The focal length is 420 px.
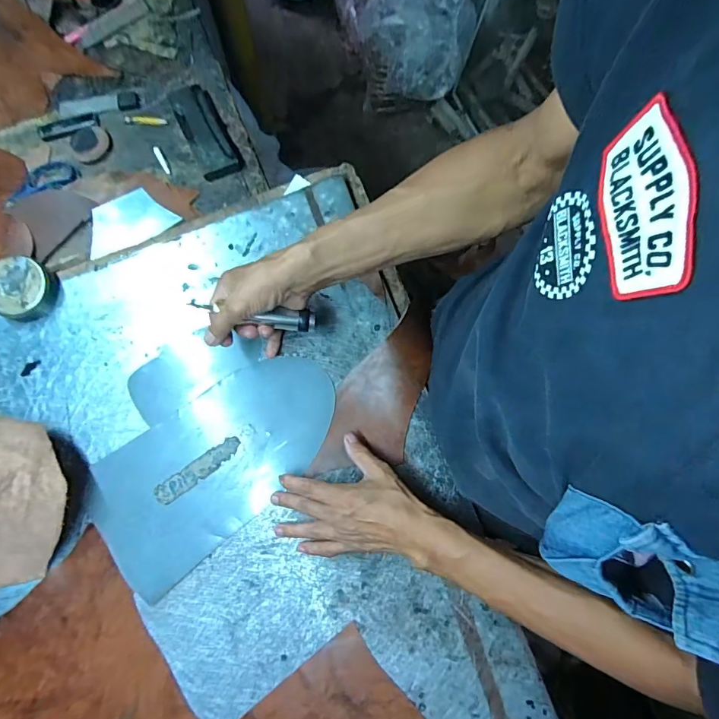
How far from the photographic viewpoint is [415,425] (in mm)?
485

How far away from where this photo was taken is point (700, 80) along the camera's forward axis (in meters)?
0.172

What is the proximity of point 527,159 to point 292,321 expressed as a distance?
26.6 cm

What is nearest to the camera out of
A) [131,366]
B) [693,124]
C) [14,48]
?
[693,124]

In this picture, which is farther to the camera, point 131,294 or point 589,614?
point 131,294

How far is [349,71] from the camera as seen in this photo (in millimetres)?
1774

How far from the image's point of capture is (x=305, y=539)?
1.471 feet

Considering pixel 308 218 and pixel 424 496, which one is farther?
pixel 308 218

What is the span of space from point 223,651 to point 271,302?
0.373 metres

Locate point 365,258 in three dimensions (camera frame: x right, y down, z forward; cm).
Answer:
(0.6, -9.5, 41.6)

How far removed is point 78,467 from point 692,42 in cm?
60.6

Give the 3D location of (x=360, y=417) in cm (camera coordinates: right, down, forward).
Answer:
(0.2, 7.0, 49.0)

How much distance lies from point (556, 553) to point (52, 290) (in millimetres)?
626

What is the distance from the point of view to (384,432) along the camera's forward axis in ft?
1.594

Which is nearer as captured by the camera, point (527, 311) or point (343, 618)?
point (527, 311)

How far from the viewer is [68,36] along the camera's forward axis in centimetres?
71.3

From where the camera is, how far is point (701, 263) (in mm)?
174

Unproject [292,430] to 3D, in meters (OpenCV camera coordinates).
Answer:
(-0.077, 0.085, 0.489)

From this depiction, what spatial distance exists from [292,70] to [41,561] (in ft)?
5.771

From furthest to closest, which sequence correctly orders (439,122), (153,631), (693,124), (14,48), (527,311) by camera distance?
1. (439,122)
2. (14,48)
3. (153,631)
4. (527,311)
5. (693,124)

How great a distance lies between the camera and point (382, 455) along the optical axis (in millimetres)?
481

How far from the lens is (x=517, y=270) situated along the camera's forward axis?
11.96 inches

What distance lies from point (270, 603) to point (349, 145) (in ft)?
5.735
